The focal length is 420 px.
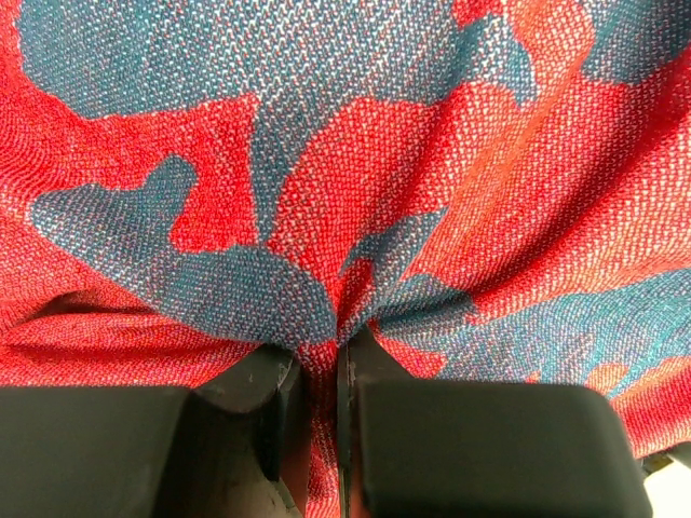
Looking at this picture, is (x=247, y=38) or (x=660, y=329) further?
(x=660, y=329)

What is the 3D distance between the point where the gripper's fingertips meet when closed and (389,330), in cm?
3.3

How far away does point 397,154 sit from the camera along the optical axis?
0.342 feet

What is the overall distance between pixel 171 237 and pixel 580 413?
0.103m

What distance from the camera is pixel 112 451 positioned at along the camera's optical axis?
3.3 centimetres

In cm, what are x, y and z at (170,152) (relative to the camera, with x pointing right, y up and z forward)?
(-4.3, 2.8, 10.5)

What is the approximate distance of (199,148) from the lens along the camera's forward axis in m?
0.103

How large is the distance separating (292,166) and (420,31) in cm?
4.2

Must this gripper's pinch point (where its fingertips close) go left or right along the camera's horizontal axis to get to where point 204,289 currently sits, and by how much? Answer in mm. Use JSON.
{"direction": "left", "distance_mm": 30}

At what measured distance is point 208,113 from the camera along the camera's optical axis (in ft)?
0.326

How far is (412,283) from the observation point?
0.391 feet

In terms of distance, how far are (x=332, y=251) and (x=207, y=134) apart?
41mm

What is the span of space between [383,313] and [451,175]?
0.044 m

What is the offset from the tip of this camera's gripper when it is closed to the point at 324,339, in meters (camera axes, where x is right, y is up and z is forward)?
(0.002, -0.001, -0.046)

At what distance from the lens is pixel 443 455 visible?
0.031 meters

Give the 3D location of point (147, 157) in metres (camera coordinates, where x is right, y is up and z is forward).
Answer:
(-0.049, 0.028, 0.107)

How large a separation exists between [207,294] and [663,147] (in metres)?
0.119

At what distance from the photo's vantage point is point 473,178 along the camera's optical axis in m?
0.105

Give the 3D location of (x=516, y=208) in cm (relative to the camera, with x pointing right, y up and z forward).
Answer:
(4.9, 1.6, 11.7)

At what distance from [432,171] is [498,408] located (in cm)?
7.7

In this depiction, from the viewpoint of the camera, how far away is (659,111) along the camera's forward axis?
0.104 metres

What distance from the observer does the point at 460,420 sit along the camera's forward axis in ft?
0.107
